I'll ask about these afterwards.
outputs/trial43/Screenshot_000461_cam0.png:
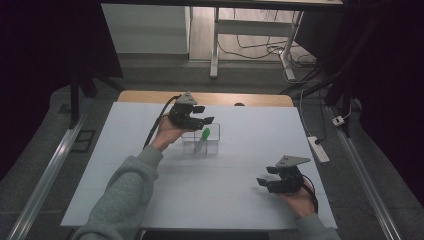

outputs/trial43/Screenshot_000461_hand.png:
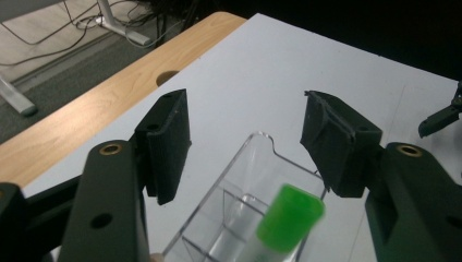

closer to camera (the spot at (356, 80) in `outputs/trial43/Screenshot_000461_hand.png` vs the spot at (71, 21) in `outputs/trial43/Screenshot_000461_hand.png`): the spot at (356, 80) in `outputs/trial43/Screenshot_000461_hand.png`
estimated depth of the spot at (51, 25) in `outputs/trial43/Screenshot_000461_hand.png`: 162.9 cm
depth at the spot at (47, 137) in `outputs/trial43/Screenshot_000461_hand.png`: 30.5 cm
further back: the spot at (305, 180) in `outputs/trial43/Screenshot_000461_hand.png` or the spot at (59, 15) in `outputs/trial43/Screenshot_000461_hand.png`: the spot at (59, 15) in `outputs/trial43/Screenshot_000461_hand.png`
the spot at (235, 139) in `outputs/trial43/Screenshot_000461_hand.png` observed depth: 29.2 cm
